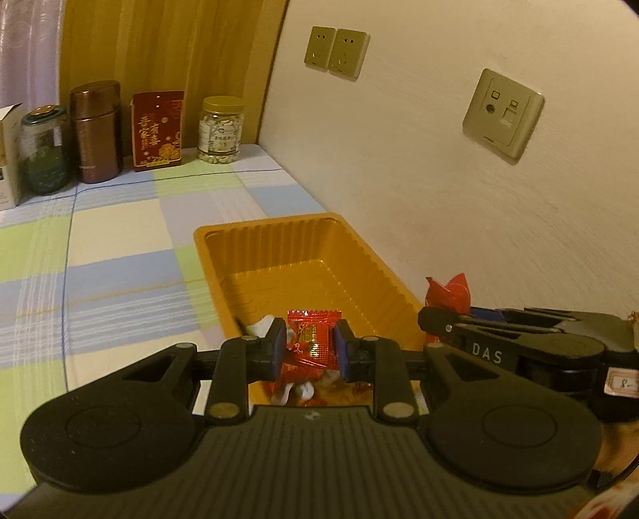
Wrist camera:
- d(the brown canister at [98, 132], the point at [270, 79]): 42.9 cm
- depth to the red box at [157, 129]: 50.4 cm
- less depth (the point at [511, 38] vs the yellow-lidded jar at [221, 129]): the point at [511, 38]
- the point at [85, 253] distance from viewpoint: 34.8 cm
